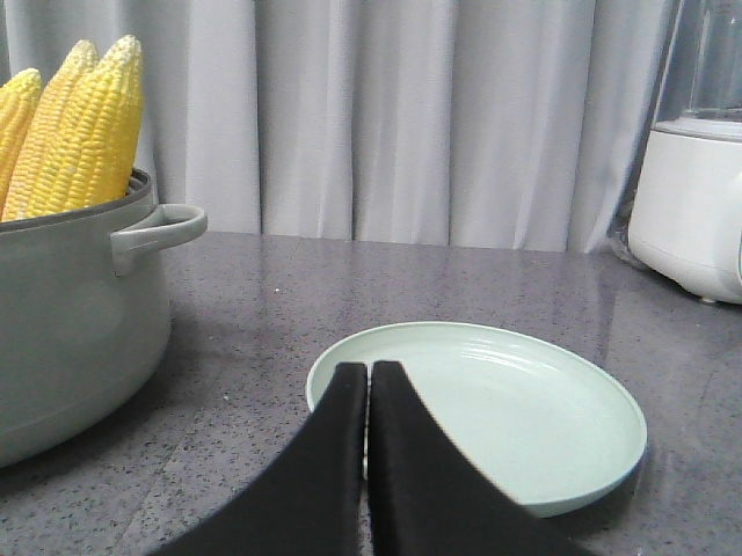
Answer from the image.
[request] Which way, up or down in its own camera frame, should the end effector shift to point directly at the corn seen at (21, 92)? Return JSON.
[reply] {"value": "up"}
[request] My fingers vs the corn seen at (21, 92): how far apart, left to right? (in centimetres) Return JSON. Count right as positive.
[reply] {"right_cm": -25}
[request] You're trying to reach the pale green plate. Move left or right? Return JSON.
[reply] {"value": "right"}
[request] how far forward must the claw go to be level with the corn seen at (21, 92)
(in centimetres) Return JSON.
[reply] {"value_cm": 33}
